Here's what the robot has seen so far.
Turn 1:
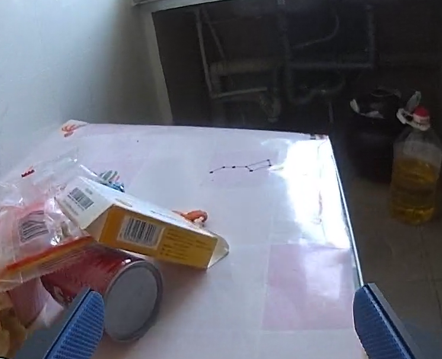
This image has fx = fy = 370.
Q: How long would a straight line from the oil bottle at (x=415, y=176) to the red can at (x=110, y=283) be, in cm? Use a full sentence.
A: As the crow flies, the oil bottle at (x=415, y=176) to the red can at (x=110, y=283) is 97.5 cm.
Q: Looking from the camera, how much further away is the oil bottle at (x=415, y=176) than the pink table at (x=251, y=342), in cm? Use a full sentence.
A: The depth of the oil bottle at (x=415, y=176) exceeds that of the pink table at (x=251, y=342) by 71.6 cm.
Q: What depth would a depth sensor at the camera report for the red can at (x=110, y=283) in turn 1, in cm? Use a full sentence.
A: The z-distance from the camera to the red can at (x=110, y=283) in turn 1 is 23.6 cm.
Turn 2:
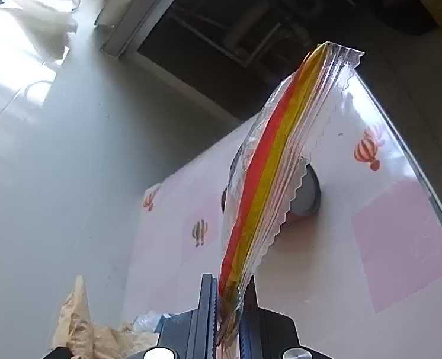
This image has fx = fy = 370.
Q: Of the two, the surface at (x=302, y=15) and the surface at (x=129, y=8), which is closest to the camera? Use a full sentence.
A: Between the surface at (x=129, y=8) and the surface at (x=302, y=15), the nearer to the camera turns out to be the surface at (x=129, y=8).
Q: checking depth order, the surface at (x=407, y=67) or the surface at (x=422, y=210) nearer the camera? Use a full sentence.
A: From the camera's viewpoint, the closer of the surface at (x=407, y=67) and the surface at (x=422, y=210) is the surface at (x=422, y=210).
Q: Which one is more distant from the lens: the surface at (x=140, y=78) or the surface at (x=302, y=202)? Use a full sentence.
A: From the camera's viewpoint, the farther of the surface at (x=140, y=78) and the surface at (x=302, y=202) is the surface at (x=140, y=78).
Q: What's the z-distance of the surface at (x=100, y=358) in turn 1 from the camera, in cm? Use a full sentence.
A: Looking through the camera, the surface at (x=100, y=358) in turn 1 is about 25.0 cm away.
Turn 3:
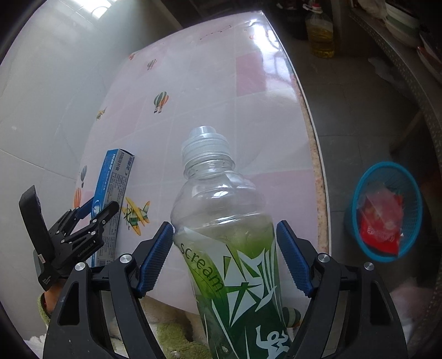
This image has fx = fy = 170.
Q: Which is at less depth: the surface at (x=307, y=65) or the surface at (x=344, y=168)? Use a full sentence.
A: In the depth comparison of the surface at (x=307, y=65) and the surface at (x=344, y=168), the closer one is the surface at (x=344, y=168).
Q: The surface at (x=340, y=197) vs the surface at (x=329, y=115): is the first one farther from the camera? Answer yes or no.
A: no
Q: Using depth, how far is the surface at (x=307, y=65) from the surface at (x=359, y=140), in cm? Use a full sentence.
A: The actual distance between the surface at (x=307, y=65) and the surface at (x=359, y=140) is close to 57.5 cm.
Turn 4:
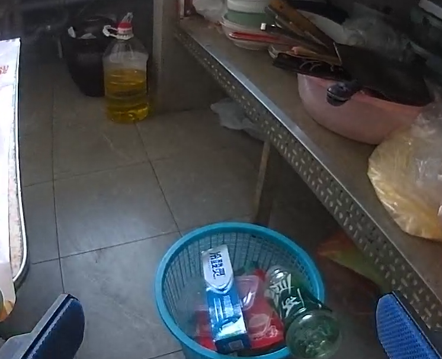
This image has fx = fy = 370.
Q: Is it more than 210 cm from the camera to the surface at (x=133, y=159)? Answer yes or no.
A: no
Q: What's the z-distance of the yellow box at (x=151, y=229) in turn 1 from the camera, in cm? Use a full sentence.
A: The camera's distance to the yellow box at (x=151, y=229) in turn 1 comes out to 27.0 cm.
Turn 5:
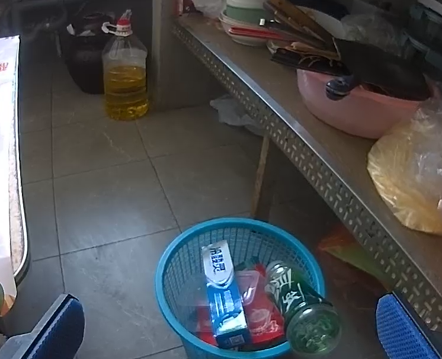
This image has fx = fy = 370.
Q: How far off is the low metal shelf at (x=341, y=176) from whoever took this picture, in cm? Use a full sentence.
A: The distance from the camera to the low metal shelf at (x=341, y=176) is 34.4 cm.
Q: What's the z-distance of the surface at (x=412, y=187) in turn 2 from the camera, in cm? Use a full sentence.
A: Measured from the camera, the surface at (x=412, y=187) in turn 2 is 27.3 cm away.
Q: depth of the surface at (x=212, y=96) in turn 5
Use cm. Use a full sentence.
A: From where the picture was taken, the surface at (x=212, y=96) in turn 5 is about 132.3 cm away.
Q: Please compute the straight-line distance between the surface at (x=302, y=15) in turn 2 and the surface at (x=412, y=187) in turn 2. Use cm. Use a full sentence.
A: Measured in 3D, the distance from the surface at (x=302, y=15) in turn 2 to the surface at (x=412, y=187) in turn 2 is 129.6 cm.
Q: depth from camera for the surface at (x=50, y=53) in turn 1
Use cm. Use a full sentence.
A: The surface at (x=50, y=53) in turn 1 lies at roughly 77.2 cm from the camera.
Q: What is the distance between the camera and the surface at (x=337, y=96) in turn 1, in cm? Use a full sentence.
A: Relative to the camera, the surface at (x=337, y=96) in turn 1 sits at a depth of 145.1 cm.
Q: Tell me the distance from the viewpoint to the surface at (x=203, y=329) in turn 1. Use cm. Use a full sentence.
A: The depth of the surface at (x=203, y=329) in turn 1 is 26.4 cm.
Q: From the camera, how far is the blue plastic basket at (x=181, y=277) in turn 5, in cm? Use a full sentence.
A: The distance between the lens and the blue plastic basket at (x=181, y=277) in turn 5 is 54.4 cm.
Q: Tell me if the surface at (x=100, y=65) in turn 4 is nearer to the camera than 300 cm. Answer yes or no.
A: yes
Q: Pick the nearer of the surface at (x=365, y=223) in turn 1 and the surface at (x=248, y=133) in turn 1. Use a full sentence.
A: The surface at (x=365, y=223) in turn 1 and the surface at (x=248, y=133) in turn 1 differ in depth, and the closer of them is the surface at (x=248, y=133) in turn 1.
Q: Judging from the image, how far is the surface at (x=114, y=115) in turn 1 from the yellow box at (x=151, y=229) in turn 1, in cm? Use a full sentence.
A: The yellow box at (x=151, y=229) in turn 1 lies at a distance from the surface at (x=114, y=115) in turn 1 of about 86.3 cm.
